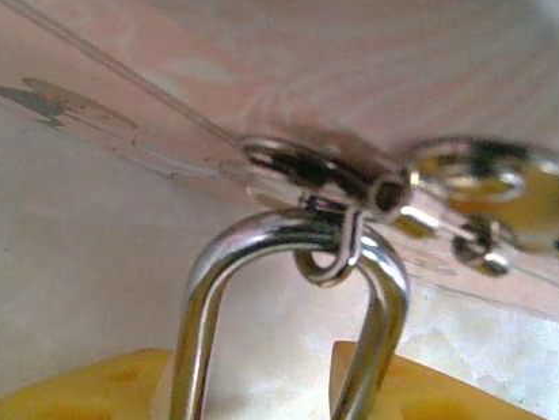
Prompt: For the spot at column 130, row 241 and the spot at column 434, row 292, which is farther from the camera? Tell me briefly.
Response: Farther: the spot at column 434, row 292

Prompt: How far does the camera sit from the spot at column 452, row 359? Tell me briefly.
Response: The depth is 16.4 centimetres.

Prompt: What's the distance from my viewpoint to the spot at column 219, row 339? Tell me briefly.
Response: That's 11.2 centimetres.

